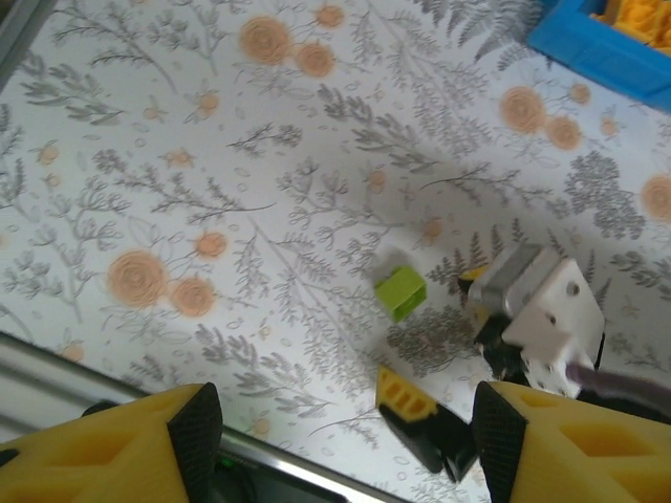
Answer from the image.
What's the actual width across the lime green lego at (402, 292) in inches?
1.3 inches
